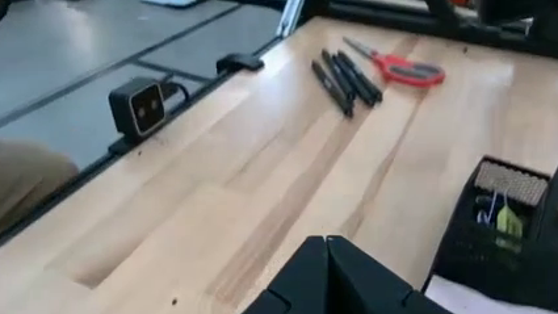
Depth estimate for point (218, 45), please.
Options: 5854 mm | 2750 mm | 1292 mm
2750 mm

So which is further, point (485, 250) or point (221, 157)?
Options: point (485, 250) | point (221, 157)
point (221, 157)

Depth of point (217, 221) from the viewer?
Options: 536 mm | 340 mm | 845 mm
340 mm

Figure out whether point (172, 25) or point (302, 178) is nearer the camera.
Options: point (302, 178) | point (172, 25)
point (302, 178)

